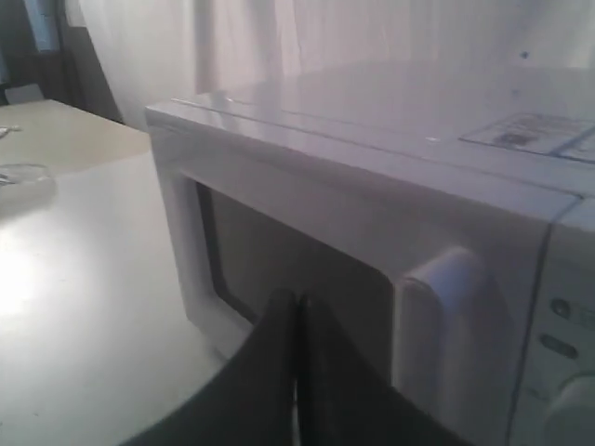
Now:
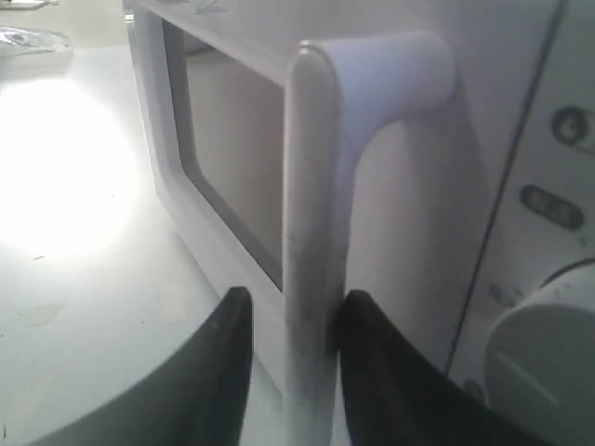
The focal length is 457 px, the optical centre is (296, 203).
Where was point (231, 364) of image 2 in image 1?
on the gripper
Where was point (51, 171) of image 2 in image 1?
[82, 307]
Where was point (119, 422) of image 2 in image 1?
on the gripper
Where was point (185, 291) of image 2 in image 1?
hidden
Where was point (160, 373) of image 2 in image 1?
on the gripper
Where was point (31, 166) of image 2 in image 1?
[60, 306]
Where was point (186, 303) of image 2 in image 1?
hidden
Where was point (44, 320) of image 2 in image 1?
out of view
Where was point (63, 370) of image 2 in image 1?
out of view
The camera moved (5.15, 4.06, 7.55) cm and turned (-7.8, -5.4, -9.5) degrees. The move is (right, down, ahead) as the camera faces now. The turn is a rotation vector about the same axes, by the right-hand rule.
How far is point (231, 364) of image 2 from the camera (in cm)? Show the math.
Same point in image 1: it moves with the camera, so can't triangulate
Depth ≈ 8.7 cm
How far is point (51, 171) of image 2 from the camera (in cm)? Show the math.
Same point in image 1: (82, 307)
Lens distortion: small
With the camera's turn undone = (82, 307) rotated by (7.8, 5.4, 9.5) degrees = (127, 210)
Disparity in x = 127 - 51 = 76 px
Pixels from centre = 127 - 296 = -169 px
Depth = (focal length · move right - pixels from centre · move ahead) / disparity = (457 · 5.15 - (-169) · 7.55) / 76 = (2353.55 - (-1275.95)) / 76 = 3629.5 / 76 = 47.8 cm
